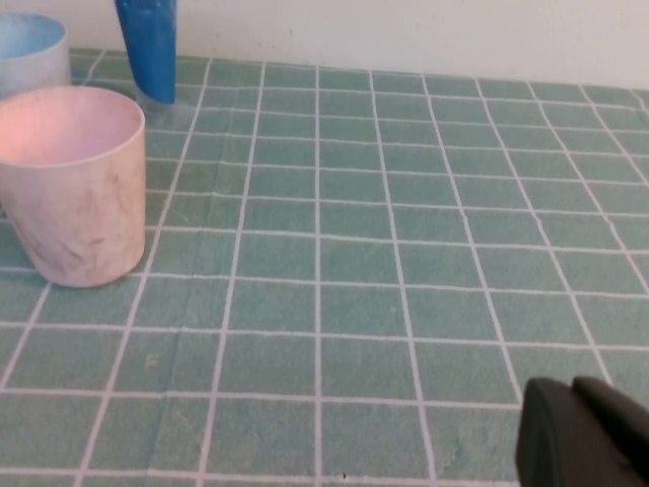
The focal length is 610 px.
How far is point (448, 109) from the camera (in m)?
0.500
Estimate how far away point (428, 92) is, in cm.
52.1
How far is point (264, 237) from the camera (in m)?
0.353
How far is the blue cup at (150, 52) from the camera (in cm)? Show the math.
Real size ≈ 3.3 cm
Edges: (127, 52), (175, 52)
Apparent size = 175 - 127 = 48 px
Depth = focal length × real size / apparent size = 610 × 3.3 / 48 = 41.9 cm
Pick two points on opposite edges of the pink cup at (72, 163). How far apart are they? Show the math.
Real size ≈ 9.9 cm
Edges: (72, 87), (72, 286)
Apparent size = 286 - 87 = 199 px
